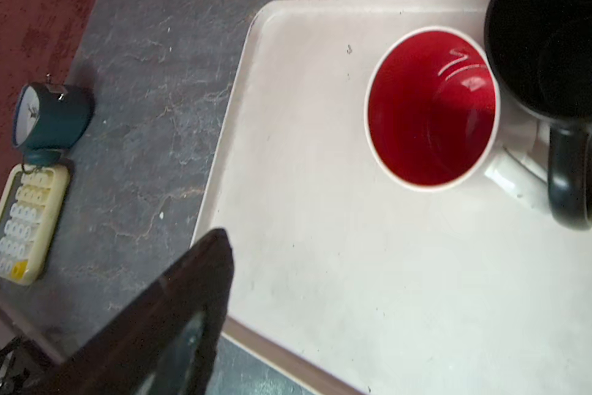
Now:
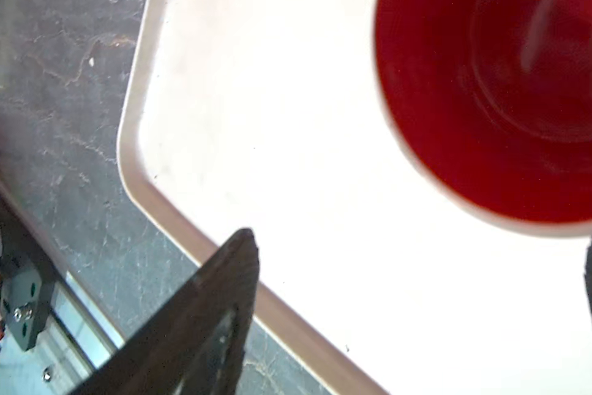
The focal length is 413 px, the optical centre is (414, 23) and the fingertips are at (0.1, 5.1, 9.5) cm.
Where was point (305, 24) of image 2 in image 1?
[326, 145]
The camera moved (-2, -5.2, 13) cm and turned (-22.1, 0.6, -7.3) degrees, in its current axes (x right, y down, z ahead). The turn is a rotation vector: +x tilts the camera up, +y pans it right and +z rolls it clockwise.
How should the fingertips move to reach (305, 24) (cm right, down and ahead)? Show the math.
In image 1: (326, 145)
Lens distortion: small, but non-square pixels can throw off triangulation
Depth ≈ 22.9 cm
Right of the camera = (x − centre x) × depth ÷ focal length = (305 − 414) × 22.9 ÷ 413 = -6.0 cm
Down from the camera = (y − centre y) × depth ÷ focal length = (24 − 23) × 22.9 ÷ 413 = 0.1 cm
Offset = (right, down, depth) − fingertips = (-6.0, 0.1, 22.9) − (0.1, 5.1, 9.5) = (-6.1, -5.0, 13.4) cm
Would the fingertips close on that exact spot? no
